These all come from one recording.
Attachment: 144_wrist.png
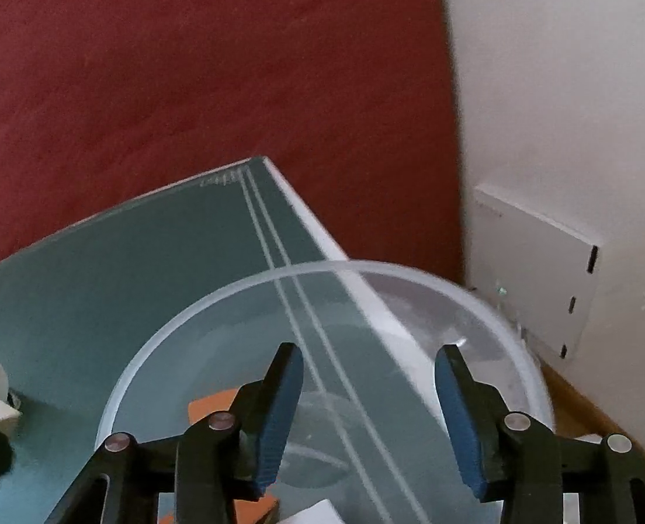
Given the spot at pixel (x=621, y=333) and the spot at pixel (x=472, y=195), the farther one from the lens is the spot at pixel (x=472, y=195).
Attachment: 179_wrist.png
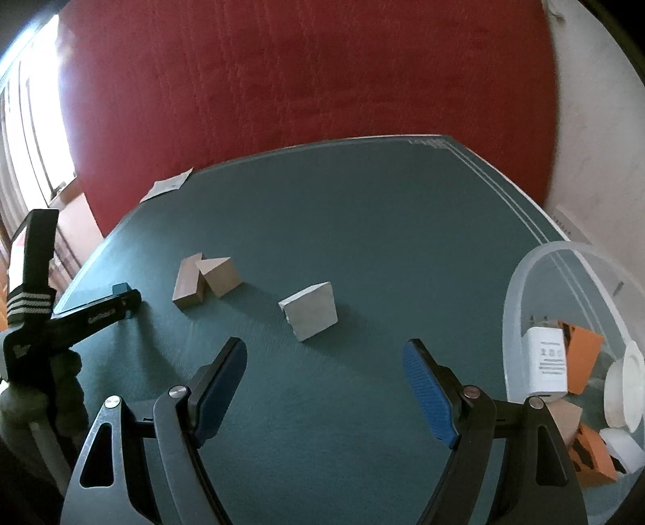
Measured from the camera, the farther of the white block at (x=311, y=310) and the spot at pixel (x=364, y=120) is the spot at pixel (x=364, y=120).
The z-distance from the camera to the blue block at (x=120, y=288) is 19.8 cm.
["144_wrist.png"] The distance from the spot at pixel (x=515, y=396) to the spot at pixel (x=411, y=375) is 6.6 cm.
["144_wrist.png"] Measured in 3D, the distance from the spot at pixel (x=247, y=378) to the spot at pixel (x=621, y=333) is 75.0 cm.
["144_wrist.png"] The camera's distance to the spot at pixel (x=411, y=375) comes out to 19.3 cm.
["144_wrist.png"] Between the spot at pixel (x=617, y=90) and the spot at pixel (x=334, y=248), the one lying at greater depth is the spot at pixel (x=617, y=90).
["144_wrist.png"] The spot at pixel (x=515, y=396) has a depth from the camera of 13.8 cm.
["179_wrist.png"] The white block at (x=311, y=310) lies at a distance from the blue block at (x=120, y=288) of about 21.4 cm.
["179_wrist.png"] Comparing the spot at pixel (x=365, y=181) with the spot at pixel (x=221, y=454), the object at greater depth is the spot at pixel (x=365, y=181).
